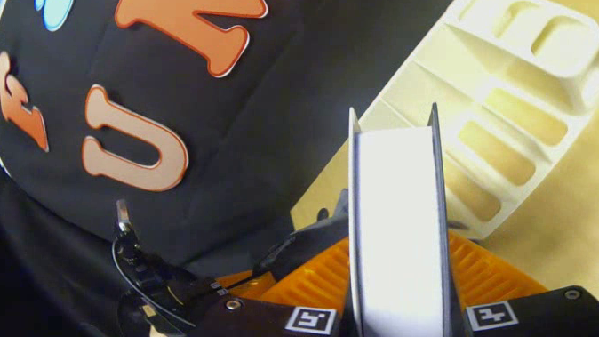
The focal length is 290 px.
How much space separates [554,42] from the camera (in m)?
0.204

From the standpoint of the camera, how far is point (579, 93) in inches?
8.18

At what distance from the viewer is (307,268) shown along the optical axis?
0.120 meters

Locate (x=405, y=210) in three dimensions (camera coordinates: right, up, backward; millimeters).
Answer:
(40, -19, -105)

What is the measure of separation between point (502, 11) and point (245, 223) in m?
0.901

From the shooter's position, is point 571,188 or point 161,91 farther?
point 161,91

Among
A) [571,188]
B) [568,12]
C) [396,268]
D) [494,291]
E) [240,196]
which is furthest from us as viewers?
[240,196]

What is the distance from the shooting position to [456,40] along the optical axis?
1.174 feet

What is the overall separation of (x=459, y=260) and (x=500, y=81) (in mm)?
469

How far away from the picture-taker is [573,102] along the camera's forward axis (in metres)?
0.240

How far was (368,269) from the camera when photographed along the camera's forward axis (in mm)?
104

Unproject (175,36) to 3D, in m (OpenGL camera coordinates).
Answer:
(-0.264, 0.262, -0.466)

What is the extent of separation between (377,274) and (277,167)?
68.2cm

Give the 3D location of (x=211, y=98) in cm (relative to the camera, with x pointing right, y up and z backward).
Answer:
(-19.8, 15.7, -58.3)

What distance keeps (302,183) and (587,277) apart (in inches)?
29.08

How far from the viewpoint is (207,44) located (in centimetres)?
49.6

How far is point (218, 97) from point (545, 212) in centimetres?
64.5

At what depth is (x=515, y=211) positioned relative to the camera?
0.335m

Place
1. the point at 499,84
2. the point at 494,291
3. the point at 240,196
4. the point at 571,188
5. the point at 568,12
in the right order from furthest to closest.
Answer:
the point at 240,196
the point at 499,84
the point at 571,188
the point at 568,12
the point at 494,291

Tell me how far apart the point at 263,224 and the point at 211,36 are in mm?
659

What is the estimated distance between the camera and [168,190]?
729 millimetres

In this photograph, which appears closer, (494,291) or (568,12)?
(494,291)

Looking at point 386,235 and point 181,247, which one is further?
point 181,247
